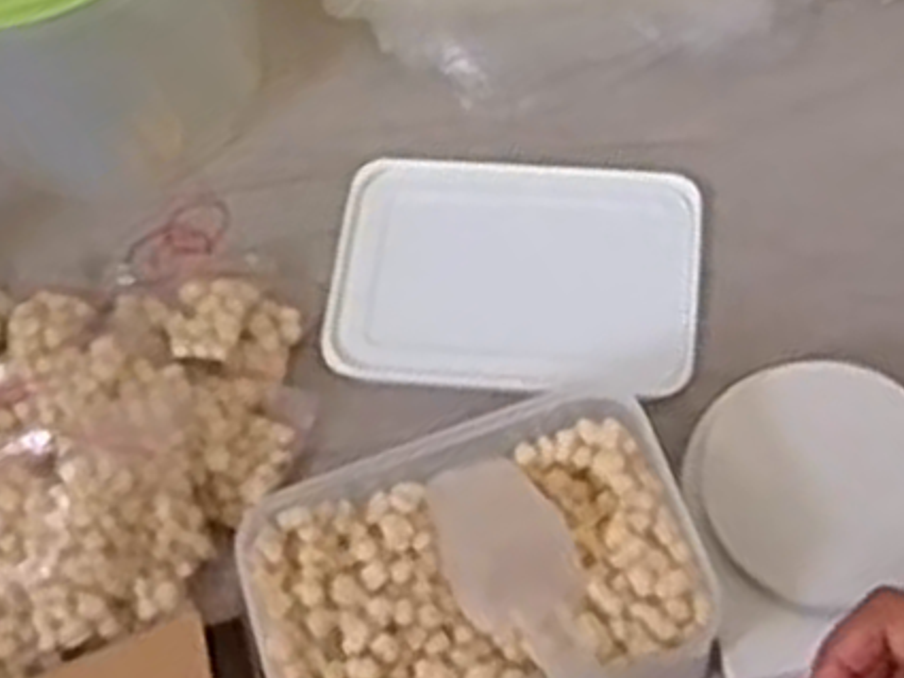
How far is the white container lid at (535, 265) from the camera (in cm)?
84.7
